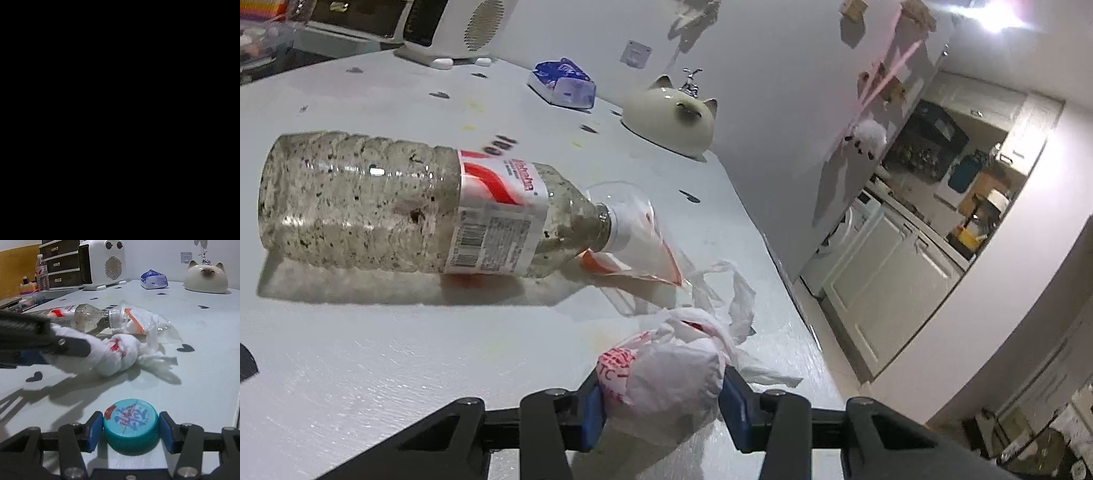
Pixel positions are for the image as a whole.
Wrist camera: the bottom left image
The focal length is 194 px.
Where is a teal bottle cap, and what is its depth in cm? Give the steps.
Location: (131, 420)
Opposite edges: (103, 427), (158, 424)
Size in the image = sqrt((158 - 103)^2 + (427 - 424)^2) = 55 px
True size ≈ 3.7 cm
Depth = focal length * true size / size in the image = 194 * 3.7 / 55 = 13.1 cm
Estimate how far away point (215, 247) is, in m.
0.682
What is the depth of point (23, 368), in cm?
27.3
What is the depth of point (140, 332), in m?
0.302
